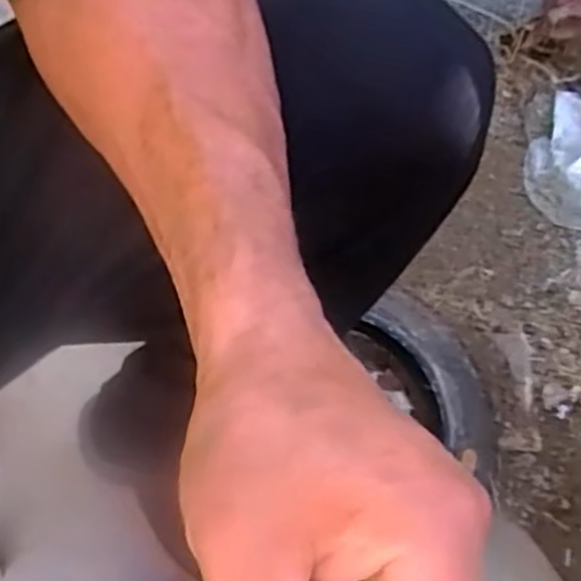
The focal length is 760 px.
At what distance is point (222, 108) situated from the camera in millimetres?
274

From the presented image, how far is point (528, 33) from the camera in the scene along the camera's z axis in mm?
1091

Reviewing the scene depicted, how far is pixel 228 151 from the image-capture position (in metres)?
0.263

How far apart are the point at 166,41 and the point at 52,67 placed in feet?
0.216

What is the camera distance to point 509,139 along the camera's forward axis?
41.19 inches

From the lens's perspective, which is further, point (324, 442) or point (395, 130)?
point (395, 130)

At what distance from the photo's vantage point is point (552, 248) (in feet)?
3.204

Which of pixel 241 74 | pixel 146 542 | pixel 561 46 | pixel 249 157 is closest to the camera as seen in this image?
pixel 249 157

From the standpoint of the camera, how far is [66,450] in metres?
0.797

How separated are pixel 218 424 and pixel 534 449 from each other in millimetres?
746

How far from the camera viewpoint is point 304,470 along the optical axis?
0.191 meters

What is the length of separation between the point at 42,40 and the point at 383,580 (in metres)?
0.260

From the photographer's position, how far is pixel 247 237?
241 mm

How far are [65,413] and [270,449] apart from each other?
0.662 metres

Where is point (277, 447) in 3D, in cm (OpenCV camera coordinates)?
(-0.4, 4.1, 19.6)

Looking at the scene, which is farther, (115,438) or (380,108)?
(115,438)

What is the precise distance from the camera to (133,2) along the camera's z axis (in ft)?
0.965

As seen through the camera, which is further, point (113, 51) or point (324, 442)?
point (113, 51)

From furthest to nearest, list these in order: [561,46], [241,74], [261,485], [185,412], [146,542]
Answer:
[561,46] → [146,542] → [185,412] → [241,74] → [261,485]

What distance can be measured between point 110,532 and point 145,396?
194 millimetres

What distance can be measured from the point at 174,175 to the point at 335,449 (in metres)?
0.122

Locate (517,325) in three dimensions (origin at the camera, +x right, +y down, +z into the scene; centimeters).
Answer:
(27.5, 4.4, 92.9)

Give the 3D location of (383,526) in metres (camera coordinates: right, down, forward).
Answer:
(0.023, 0.059, 0.185)
